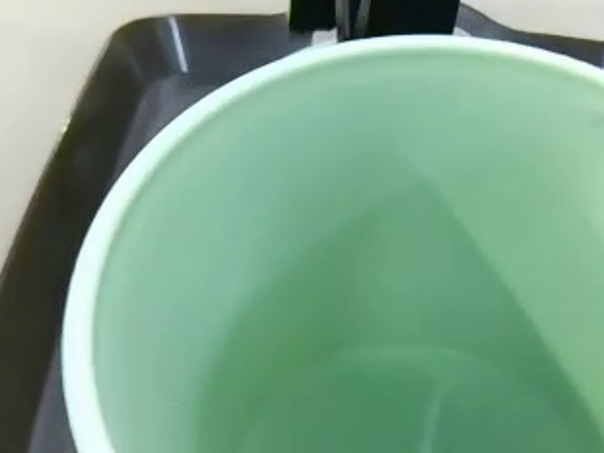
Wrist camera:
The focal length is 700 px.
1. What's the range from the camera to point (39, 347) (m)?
Around 0.244 m.
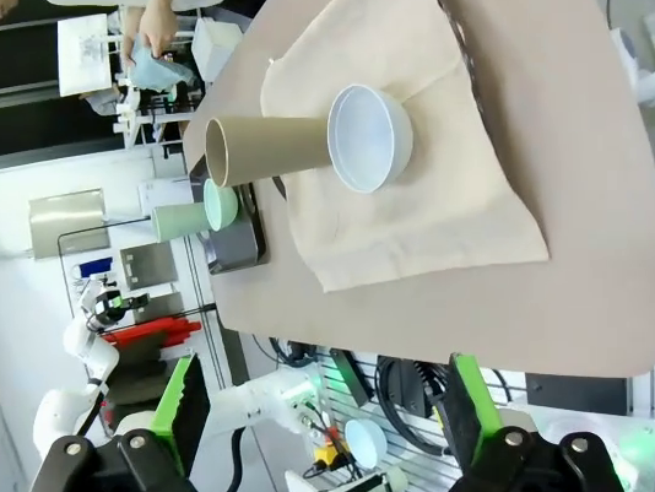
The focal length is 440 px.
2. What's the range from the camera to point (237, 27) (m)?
Around 2.811 m.
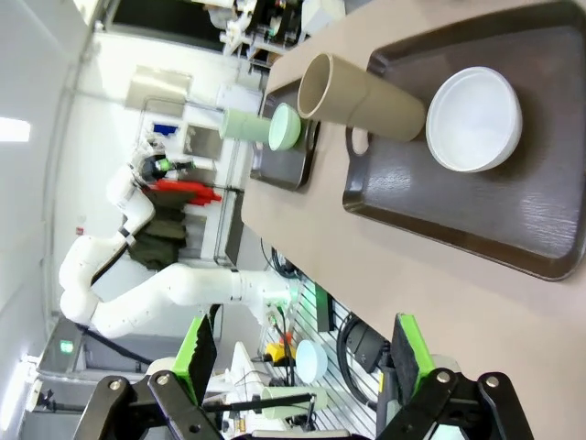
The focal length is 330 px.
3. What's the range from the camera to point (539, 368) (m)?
Around 0.237 m.
